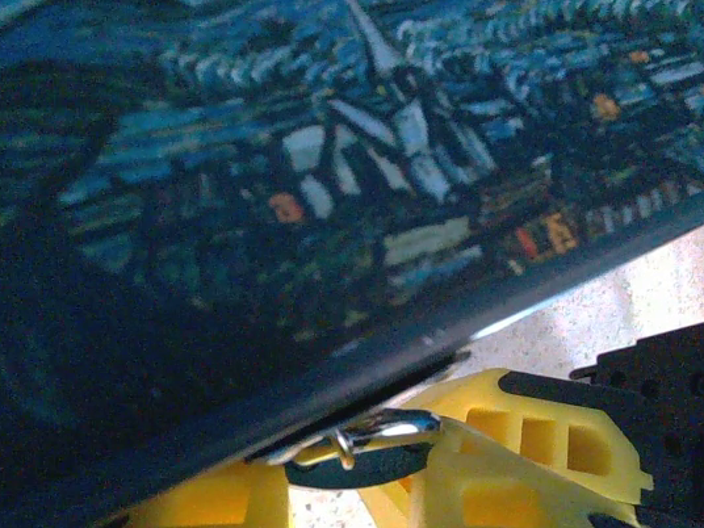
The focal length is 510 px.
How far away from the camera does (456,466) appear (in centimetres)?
7.4

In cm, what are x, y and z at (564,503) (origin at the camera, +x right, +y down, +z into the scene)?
(2.7, 3.0, 6.4)

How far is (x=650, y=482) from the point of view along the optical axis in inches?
4.58

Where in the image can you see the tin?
(322, 189)

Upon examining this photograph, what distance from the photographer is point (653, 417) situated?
0.420ft

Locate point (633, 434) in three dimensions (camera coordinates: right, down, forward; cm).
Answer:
(6.7, 4.1, 12.1)

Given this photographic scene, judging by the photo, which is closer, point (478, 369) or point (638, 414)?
point (638, 414)

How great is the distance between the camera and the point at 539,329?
0.957 ft

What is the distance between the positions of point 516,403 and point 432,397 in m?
0.020

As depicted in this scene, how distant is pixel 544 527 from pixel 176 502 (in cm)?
4.5

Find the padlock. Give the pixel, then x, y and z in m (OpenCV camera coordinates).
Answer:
(381, 428), at (0.004, 0.025, 0.076)

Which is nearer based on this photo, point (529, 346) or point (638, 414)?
point (638, 414)

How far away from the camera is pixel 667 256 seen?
1.237 feet

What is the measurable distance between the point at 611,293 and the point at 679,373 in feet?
0.702

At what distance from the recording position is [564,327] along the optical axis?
307 mm

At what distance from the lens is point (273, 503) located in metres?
0.064

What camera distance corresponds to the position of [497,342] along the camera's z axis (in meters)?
0.271

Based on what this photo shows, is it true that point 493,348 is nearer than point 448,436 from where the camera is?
No
